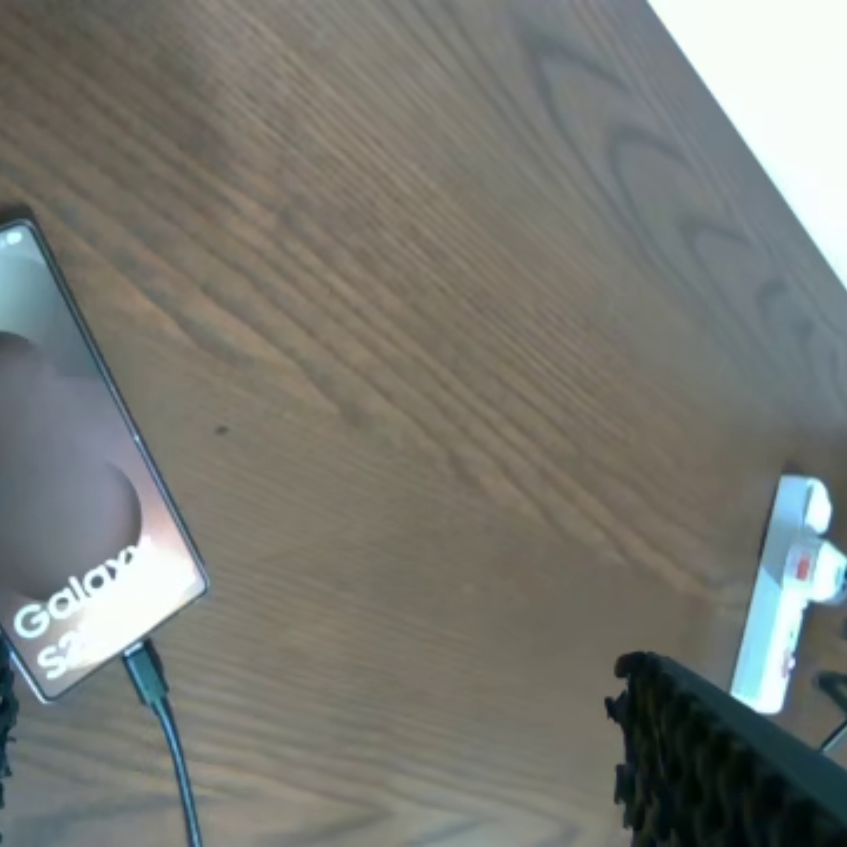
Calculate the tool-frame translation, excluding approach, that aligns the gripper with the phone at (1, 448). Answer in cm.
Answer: left 11.6cm; down 5.2cm
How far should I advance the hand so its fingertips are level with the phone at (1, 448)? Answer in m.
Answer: approx. 0.164m
